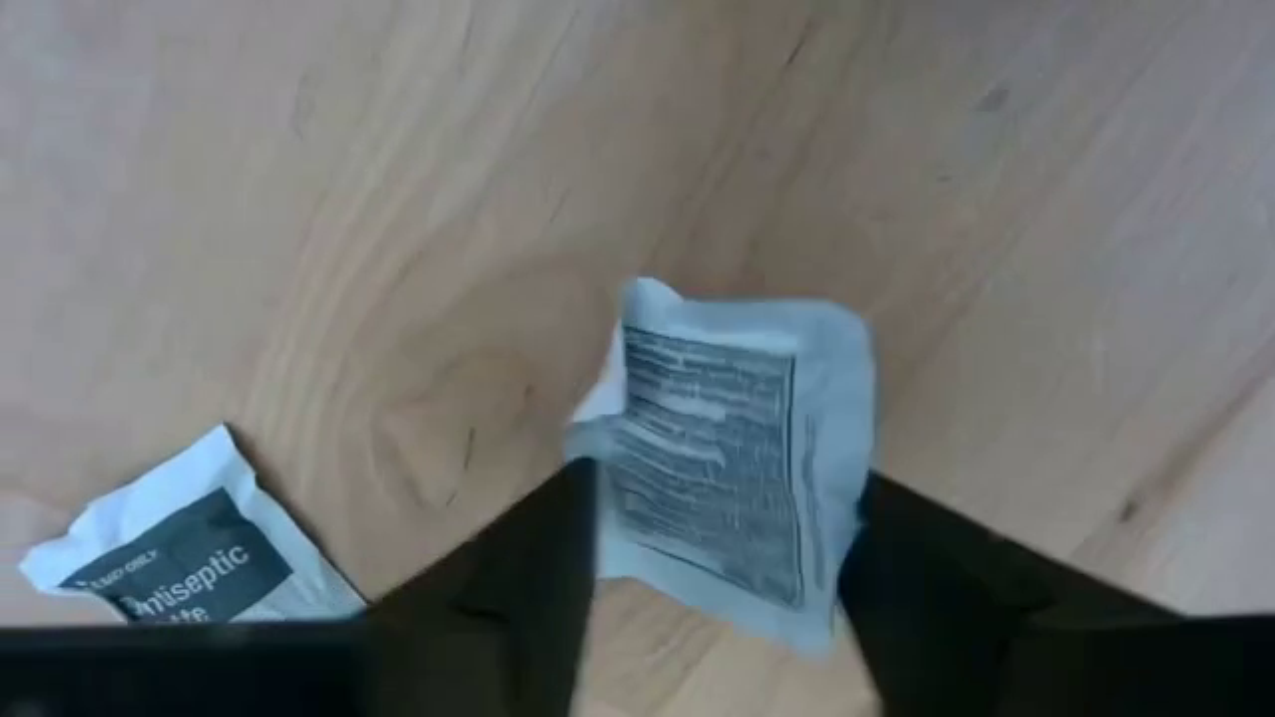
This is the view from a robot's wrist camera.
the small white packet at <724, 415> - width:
4.4 centimetres
